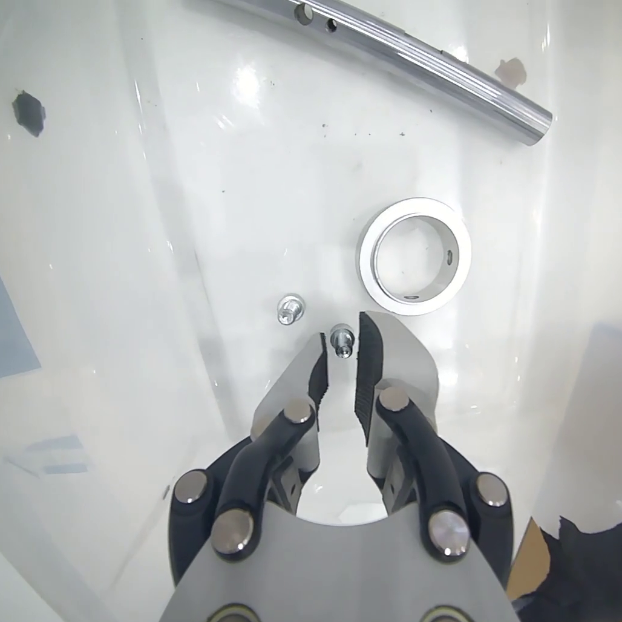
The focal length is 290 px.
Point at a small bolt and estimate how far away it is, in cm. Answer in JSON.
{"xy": [341, 343], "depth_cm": 14.6}
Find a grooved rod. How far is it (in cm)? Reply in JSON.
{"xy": [409, 54], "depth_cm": 10.0}
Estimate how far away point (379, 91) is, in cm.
11.6
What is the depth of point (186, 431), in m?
0.162
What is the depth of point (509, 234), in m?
0.145
